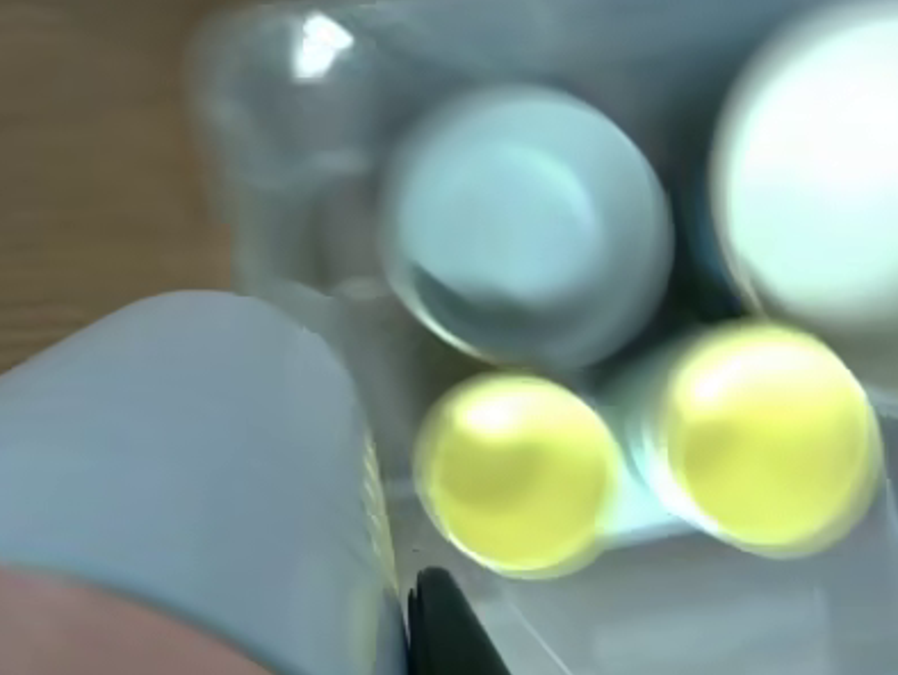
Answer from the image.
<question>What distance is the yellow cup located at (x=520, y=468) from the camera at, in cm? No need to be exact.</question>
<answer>30</answer>
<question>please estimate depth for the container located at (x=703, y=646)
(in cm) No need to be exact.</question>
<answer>38</answer>
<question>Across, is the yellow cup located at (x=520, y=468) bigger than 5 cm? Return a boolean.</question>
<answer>true</answer>
